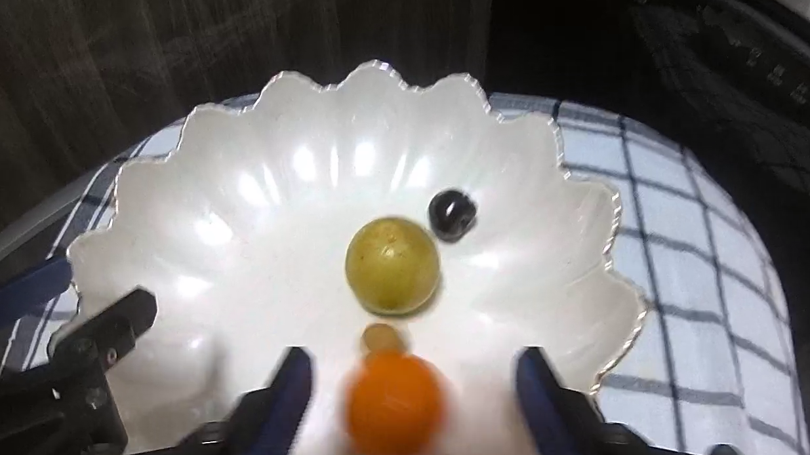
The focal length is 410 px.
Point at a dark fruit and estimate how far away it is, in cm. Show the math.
Location: (453, 214)
Edges: (433, 199), (467, 230)
Apparent size = √((467 - 433)² + (230 - 199)²) = 46 px
True size ≈ 2.7 cm
Distance = focal length · true size / apparent size = 410 · 2.7 / 46 = 24.1 cm
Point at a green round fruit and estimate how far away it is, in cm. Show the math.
Location: (391, 258)
Edges: (392, 217), (392, 315)
Apparent size = 315 - 217 = 98 px
True size ≈ 4.8 cm
Distance = focal length · true size / apparent size = 410 · 4.8 / 98 = 20.1 cm
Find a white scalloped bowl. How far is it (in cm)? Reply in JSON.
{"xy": [238, 229], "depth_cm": 24.7}
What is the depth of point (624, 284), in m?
0.15
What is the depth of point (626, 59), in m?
0.38
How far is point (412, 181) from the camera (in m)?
0.26
